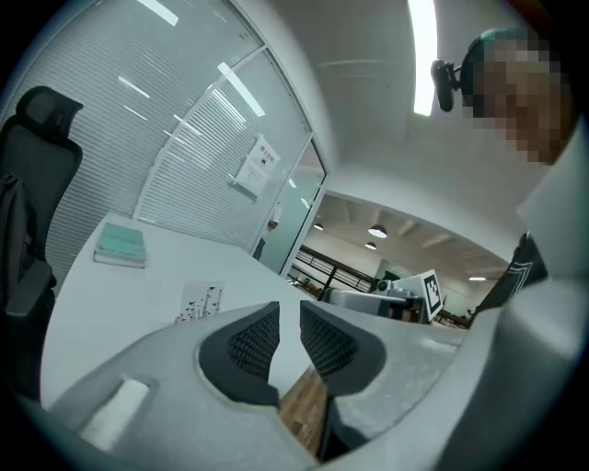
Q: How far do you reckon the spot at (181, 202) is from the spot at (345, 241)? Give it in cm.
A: In the real scene, the spot at (181, 202) and the spot at (345, 241) are separated by 545.7 cm, point to point.
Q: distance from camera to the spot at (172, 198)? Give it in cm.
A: From where the picture was taken, the spot at (172, 198) is about 69.7 cm away.
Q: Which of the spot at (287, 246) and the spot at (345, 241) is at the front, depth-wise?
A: Weighing the spot at (287, 246) against the spot at (345, 241) for camera distance, the nearer is the spot at (287, 246).
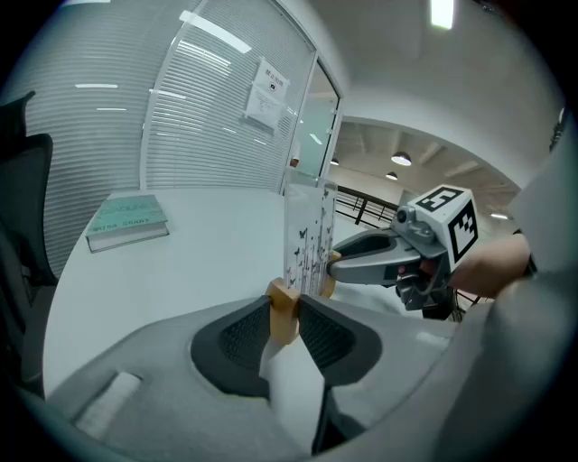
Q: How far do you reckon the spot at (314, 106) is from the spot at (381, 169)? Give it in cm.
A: In the real scene, the spot at (314, 106) and the spot at (381, 169) are separated by 414.7 cm, point to point.
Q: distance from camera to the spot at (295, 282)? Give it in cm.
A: From where the picture was taken, the spot at (295, 282) is about 11.3 cm away.
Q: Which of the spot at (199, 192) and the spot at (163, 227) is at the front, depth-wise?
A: Weighing the spot at (199, 192) against the spot at (163, 227) for camera distance, the nearer is the spot at (163, 227).
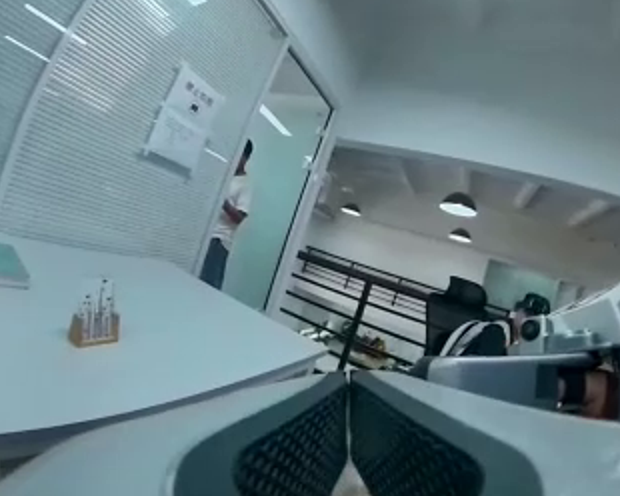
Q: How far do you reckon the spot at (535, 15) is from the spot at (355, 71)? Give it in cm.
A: In the real scene, the spot at (535, 15) and the spot at (355, 71) are separated by 177.1 cm, point to point.
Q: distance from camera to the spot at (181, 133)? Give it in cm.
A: From where the picture was taken, the spot at (181, 133) is about 144.5 cm away.
